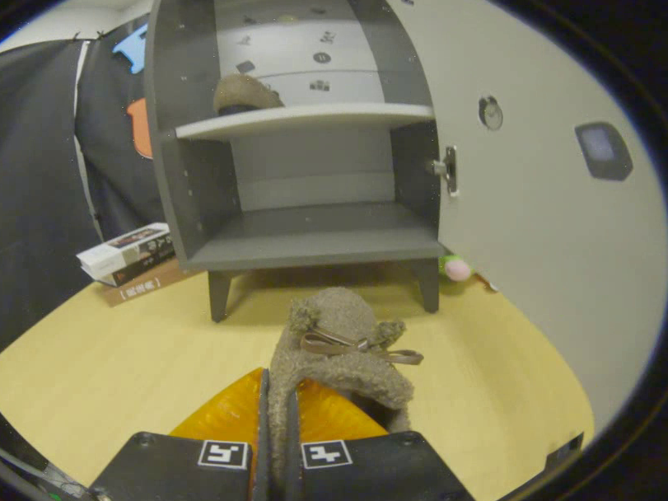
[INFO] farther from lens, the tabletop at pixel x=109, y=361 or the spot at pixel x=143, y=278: the spot at pixel x=143, y=278
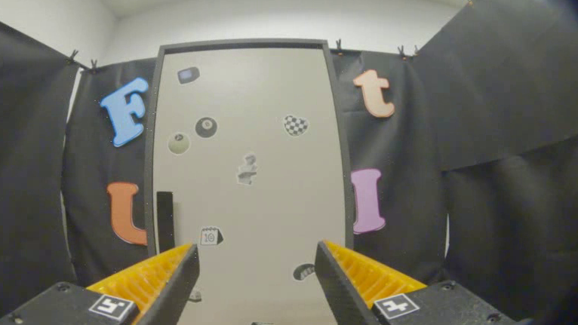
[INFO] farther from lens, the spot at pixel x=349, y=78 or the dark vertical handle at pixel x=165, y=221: the spot at pixel x=349, y=78
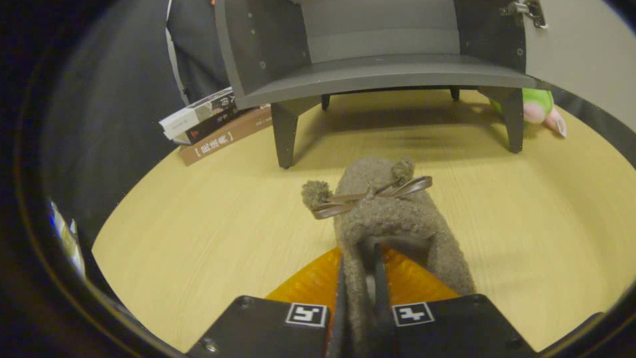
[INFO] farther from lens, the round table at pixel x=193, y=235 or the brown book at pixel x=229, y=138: the brown book
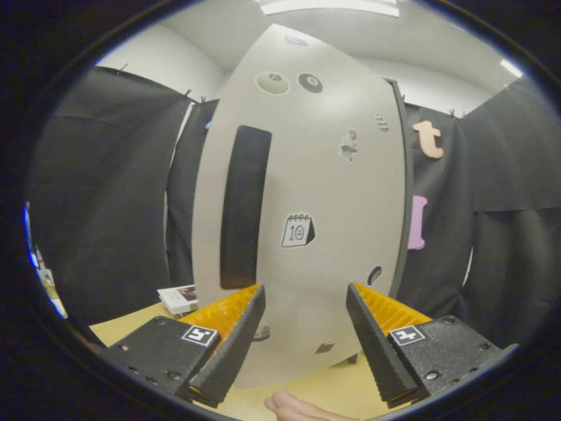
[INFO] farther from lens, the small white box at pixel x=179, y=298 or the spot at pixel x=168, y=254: the spot at pixel x=168, y=254
